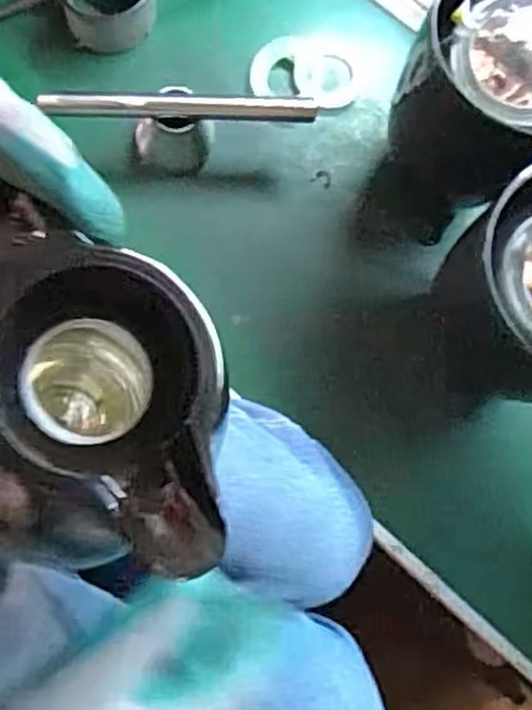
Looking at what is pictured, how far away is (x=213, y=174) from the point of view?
60.5 cm

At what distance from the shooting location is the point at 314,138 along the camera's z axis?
618 mm

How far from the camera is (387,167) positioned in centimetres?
60.9

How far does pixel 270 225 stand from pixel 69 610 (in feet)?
1.057

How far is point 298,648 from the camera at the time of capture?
17.71 inches

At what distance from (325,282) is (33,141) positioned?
1.304ft

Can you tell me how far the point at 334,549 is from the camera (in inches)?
18.41

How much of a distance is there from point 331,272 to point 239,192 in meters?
0.099

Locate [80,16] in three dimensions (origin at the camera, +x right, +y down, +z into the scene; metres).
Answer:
(-0.149, -0.270, 0.569)

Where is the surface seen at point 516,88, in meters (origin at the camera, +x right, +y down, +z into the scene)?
(0.148, -0.162, 0.467)

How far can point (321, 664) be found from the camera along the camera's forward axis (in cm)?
45.1

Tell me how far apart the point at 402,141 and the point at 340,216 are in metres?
0.078

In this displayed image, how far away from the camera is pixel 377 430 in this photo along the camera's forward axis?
1.957 ft

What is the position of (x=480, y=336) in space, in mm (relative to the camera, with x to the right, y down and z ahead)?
(155, -17, 586)

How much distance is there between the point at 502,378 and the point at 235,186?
0.817ft

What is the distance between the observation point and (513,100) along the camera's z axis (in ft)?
1.539

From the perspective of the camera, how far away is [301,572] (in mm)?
464
